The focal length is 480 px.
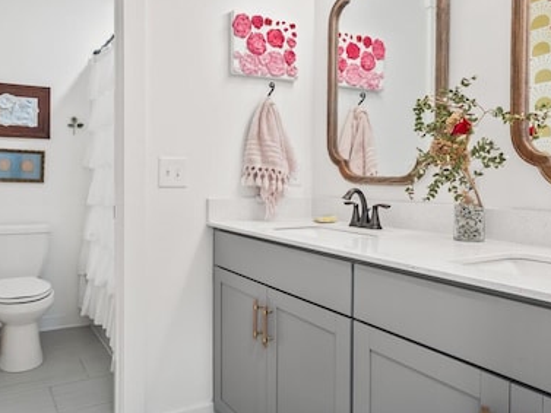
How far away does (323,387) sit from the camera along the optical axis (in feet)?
4.69

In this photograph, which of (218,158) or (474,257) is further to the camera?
(218,158)

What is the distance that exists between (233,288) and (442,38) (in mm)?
1205

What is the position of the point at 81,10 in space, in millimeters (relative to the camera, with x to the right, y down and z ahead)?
(-1357, -1367, 3141)

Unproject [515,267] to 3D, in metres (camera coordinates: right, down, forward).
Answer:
(0.63, 0.16, 1.36)

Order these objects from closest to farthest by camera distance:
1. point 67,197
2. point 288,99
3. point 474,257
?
1. point 474,257
2. point 288,99
3. point 67,197

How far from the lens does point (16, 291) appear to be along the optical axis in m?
2.51

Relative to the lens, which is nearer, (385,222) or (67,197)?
(385,222)

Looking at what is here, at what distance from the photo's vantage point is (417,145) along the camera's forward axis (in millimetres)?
1873

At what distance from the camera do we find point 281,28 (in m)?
2.15

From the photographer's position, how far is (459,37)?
1699mm

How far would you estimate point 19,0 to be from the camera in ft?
9.62

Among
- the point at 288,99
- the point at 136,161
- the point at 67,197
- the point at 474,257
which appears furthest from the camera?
the point at 67,197

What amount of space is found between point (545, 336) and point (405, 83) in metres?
1.22

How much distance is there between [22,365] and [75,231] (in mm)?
990

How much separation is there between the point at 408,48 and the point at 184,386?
5.39 ft

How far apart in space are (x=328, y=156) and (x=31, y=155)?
79.9 inches

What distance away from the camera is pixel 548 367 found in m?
0.92

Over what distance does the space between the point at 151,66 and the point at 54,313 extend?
210 cm

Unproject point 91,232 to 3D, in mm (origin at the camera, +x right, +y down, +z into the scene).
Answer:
(-1155, 162, 2899)

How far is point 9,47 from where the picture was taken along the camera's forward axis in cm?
292

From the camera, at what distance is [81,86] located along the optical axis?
3167mm
